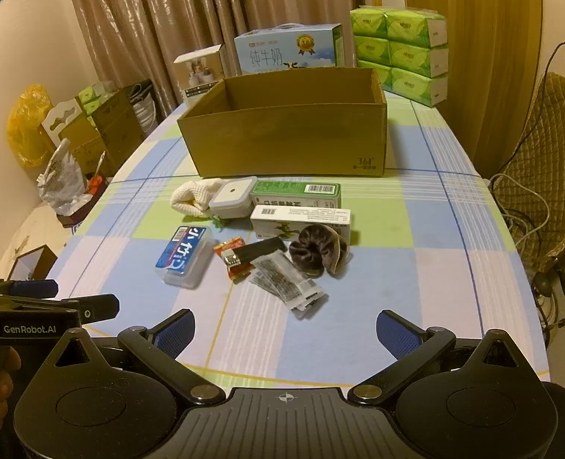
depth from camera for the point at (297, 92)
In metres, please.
The camera is 0.550 metres from the point at (297, 92).
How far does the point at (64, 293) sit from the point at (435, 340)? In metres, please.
Looks like 0.519 metres.
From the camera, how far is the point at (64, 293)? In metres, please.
Maybe 0.362 metres.
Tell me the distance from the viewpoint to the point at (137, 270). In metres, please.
0.376 metres, roughly.
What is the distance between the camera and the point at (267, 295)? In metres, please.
The point at (267, 295) sits about 0.315 metres away.
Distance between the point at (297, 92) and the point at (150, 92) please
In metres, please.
That's roughly 1.400 metres.
